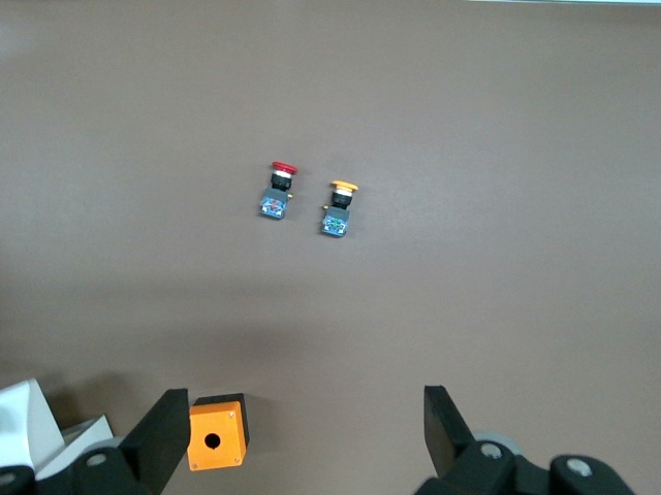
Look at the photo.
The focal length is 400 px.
Q1. Is it more than 12 inches from the camera to pixel (535, 248)? True or false?
A1. True

Q2. Pixel (115, 142) closer than 10 inches to the lens? True or false?
A2. False

Q3. How far does the camera sit from pixel (11, 284)? A rough figure will do.
A3. 23 inches

